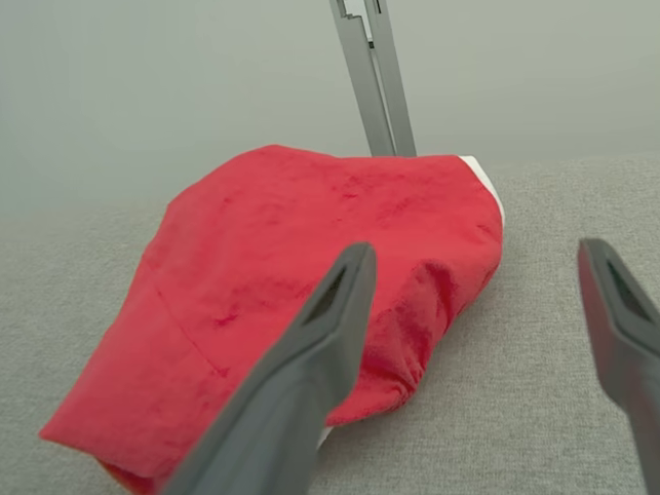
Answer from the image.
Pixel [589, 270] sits 0.090 metres from the camera.
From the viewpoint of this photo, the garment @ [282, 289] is 0.219 metres away.
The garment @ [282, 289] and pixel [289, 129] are 0.649 metres apart.
